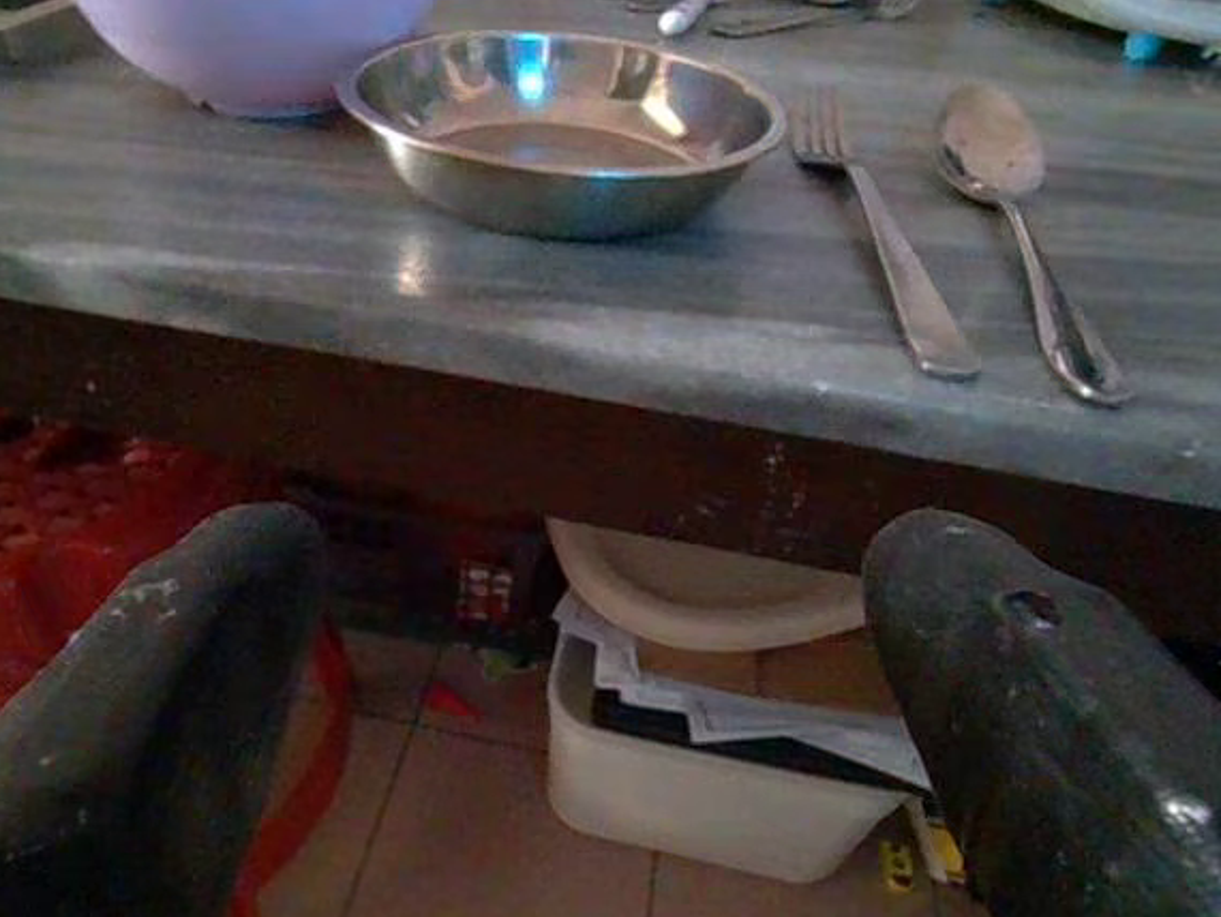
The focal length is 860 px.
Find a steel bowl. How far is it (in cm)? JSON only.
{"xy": [551, 136], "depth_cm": 30.9}
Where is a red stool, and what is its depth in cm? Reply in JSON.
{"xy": [1, 525], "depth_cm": 48.5}
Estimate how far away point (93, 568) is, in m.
0.481
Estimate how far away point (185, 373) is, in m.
0.256
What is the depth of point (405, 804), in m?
0.857
